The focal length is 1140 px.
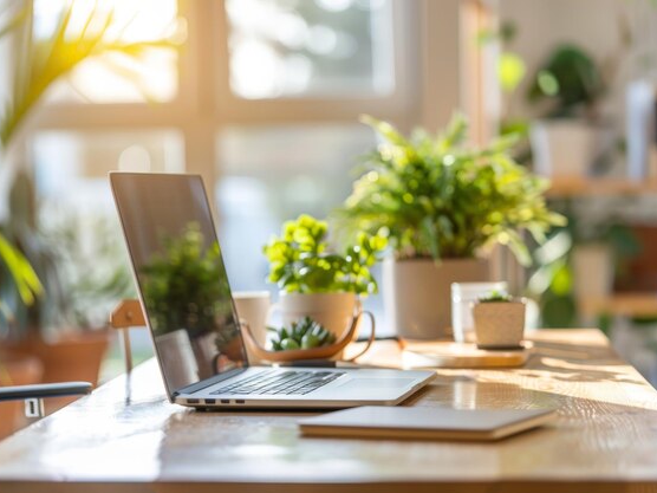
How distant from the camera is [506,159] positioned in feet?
7.29

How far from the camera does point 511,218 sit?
2.17m

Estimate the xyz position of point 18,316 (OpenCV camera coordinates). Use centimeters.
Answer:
(-97, 22, 354)

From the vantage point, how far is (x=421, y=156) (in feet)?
7.18

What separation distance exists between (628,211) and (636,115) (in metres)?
0.43

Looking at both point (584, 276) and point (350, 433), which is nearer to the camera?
point (350, 433)

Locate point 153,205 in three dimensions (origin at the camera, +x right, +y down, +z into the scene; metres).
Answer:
(-0.23, -0.05, 1.51)

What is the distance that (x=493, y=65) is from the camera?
151 inches

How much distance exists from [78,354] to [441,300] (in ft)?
5.51

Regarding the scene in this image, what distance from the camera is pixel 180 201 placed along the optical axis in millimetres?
1619

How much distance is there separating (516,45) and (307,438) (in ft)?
9.36

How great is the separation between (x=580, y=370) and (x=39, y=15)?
2.85m

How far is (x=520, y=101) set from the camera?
3.76 m

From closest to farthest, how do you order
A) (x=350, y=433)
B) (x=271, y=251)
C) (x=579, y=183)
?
(x=350, y=433) < (x=271, y=251) < (x=579, y=183)

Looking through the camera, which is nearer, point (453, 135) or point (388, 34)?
point (453, 135)

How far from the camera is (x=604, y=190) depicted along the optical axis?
349 centimetres

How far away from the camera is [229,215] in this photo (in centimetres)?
397

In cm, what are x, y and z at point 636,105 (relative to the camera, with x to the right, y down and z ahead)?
(95, -43, 352)

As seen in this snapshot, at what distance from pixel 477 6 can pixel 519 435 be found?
3260mm

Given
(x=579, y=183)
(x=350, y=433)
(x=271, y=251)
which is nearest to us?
(x=350, y=433)

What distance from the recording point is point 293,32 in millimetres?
3958

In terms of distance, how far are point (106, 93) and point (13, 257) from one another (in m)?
1.41

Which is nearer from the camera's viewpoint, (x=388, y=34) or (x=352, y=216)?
(x=352, y=216)
